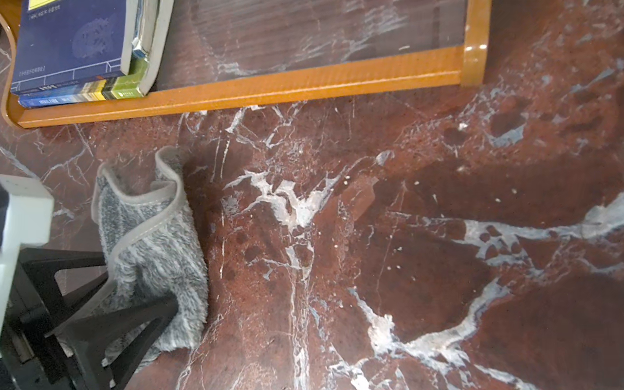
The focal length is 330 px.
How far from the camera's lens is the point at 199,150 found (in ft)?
0.950

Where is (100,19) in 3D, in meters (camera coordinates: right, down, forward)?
(-0.196, -0.150, 0.302)

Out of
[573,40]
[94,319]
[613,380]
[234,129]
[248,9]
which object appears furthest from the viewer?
[248,9]

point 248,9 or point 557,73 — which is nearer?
point 557,73

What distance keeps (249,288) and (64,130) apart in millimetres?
315

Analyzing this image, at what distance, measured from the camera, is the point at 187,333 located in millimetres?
237

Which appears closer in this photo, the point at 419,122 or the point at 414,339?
the point at 414,339

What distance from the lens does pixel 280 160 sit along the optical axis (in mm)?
258

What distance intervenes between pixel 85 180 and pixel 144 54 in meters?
0.147

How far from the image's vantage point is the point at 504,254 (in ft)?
0.627

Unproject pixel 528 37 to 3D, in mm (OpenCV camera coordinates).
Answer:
(126, -85, 216)

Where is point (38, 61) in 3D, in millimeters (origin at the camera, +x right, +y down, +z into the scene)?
(-290, -131, 336)

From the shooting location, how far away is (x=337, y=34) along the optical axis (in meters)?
0.263

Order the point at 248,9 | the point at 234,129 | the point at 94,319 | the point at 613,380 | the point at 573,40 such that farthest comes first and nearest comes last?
the point at 248,9 > the point at 234,129 > the point at 573,40 > the point at 94,319 > the point at 613,380

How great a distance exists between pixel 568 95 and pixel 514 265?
0.305ft

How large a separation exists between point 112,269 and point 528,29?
0.301m

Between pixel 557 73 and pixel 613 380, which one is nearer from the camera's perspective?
pixel 613 380

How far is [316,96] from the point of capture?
0.781ft

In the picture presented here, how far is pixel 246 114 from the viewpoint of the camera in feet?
0.917

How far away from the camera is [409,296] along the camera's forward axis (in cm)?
20.2

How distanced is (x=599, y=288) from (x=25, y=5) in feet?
1.831

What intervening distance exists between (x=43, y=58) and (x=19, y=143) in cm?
14.9

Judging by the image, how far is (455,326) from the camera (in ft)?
0.623
